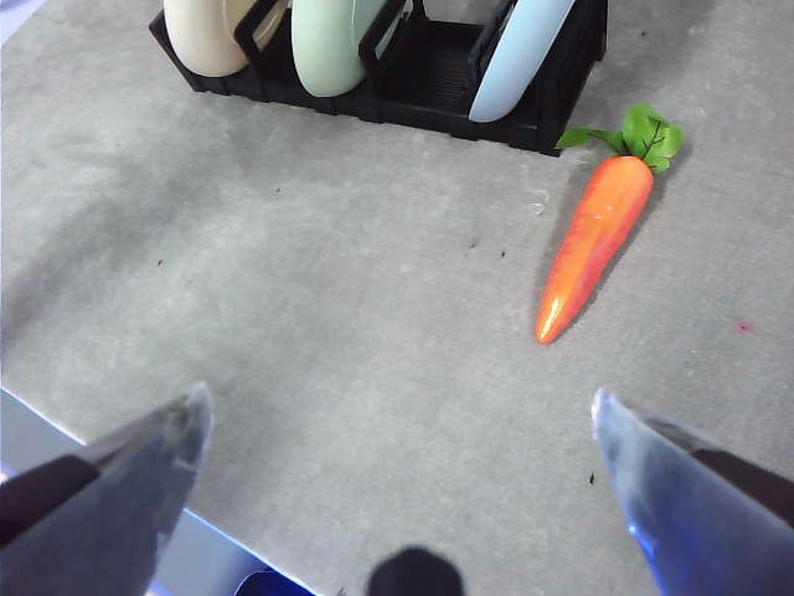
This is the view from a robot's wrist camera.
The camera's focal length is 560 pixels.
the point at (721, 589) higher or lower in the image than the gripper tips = lower
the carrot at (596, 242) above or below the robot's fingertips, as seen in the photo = above
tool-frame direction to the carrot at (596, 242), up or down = down
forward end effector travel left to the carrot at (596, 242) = 23.7 cm
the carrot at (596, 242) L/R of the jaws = right
